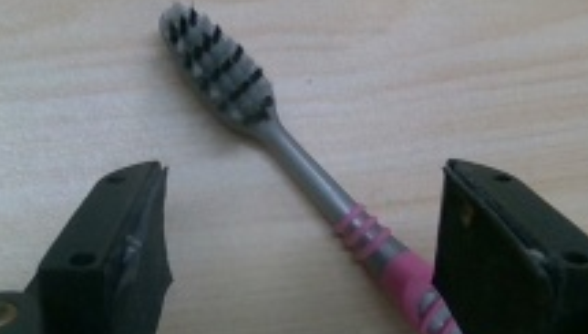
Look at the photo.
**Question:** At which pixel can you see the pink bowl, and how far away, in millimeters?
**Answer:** There isn't a pink bowl in this view.

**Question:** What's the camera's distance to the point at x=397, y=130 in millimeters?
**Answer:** 144 millimeters

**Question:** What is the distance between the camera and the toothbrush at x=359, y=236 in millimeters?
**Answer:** 128 millimeters

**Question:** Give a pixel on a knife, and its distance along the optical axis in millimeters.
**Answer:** I don't see any knife in this image.

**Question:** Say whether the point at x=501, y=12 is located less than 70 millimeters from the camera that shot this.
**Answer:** no

